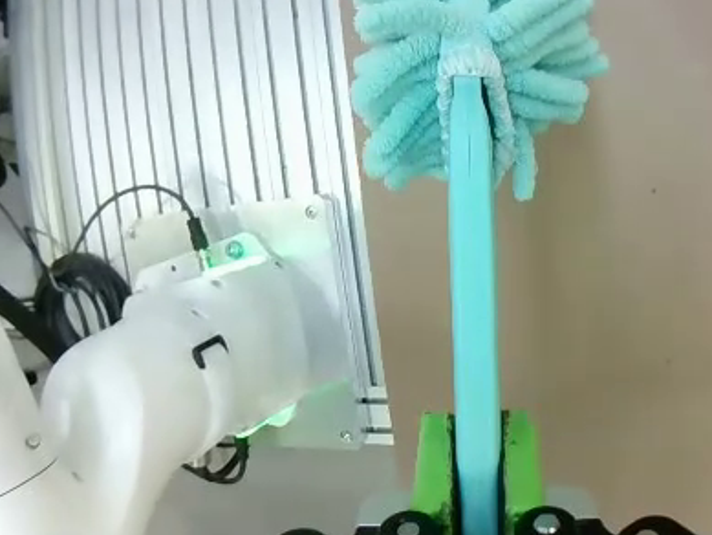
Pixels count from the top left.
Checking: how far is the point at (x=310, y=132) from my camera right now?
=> Approx. 57.2 cm.
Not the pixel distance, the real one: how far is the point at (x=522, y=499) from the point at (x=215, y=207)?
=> Approx. 54.8 cm.
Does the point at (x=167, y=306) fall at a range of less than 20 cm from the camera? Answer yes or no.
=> No.
